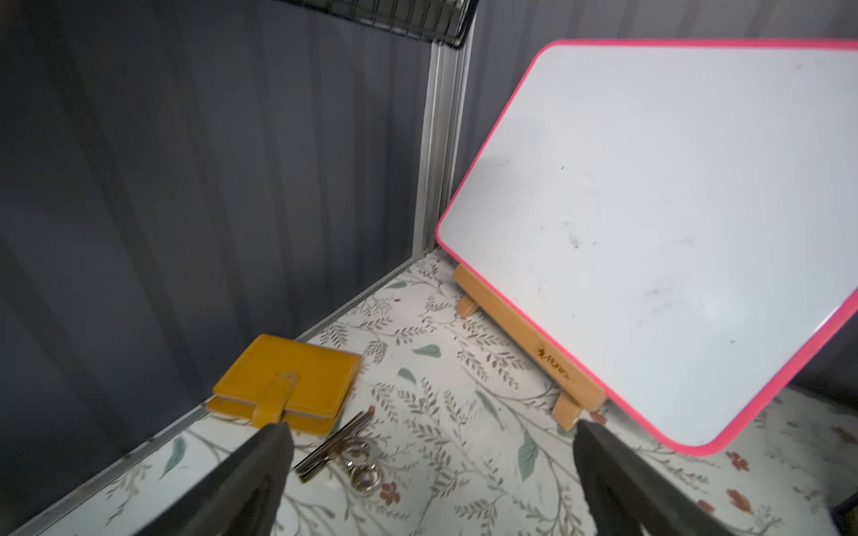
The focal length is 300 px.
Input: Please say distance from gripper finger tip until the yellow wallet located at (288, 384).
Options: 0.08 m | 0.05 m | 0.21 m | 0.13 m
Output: 0.21 m
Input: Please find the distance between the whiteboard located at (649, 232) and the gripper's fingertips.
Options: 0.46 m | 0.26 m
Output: 0.26 m
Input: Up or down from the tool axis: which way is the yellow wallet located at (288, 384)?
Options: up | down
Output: down
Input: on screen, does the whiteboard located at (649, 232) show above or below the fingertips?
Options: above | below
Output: above
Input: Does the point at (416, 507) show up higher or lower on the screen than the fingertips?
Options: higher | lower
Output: lower
